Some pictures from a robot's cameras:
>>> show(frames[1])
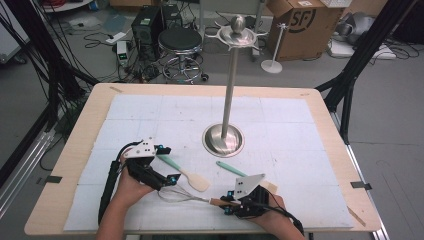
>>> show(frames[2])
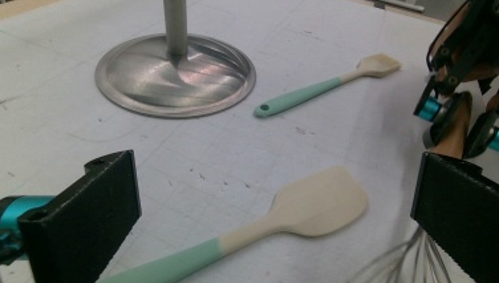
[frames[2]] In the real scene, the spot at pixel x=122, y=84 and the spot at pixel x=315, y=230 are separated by 0.195 metres, point to point.
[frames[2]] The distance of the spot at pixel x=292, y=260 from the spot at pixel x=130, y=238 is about 0.089 metres.
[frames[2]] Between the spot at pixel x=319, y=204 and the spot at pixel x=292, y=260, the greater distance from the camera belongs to the spot at pixel x=319, y=204.
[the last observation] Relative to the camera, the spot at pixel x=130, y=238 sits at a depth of 0.154 metres.
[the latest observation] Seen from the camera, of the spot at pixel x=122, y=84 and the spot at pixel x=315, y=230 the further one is the spot at pixel x=122, y=84.
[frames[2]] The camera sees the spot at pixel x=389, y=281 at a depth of 0.155 metres.
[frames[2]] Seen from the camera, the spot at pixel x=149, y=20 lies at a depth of 0.351 metres.
